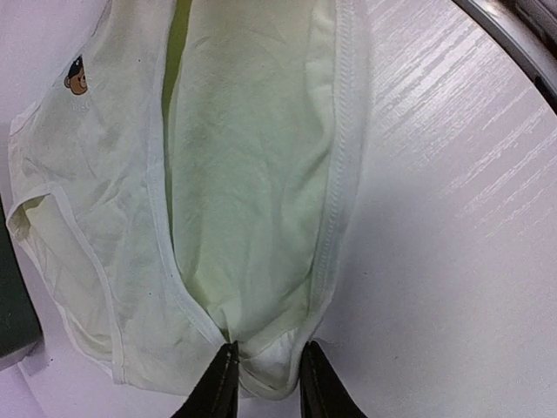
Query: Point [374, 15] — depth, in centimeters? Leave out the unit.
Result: 7.4
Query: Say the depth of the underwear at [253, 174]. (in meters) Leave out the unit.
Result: 0.092
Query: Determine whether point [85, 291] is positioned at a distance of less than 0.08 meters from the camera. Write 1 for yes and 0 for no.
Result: 0
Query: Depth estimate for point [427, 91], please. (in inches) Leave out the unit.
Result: 2.8
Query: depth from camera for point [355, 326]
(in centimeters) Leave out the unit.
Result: 8.7
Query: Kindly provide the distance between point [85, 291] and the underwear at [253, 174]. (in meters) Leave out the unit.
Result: 0.130
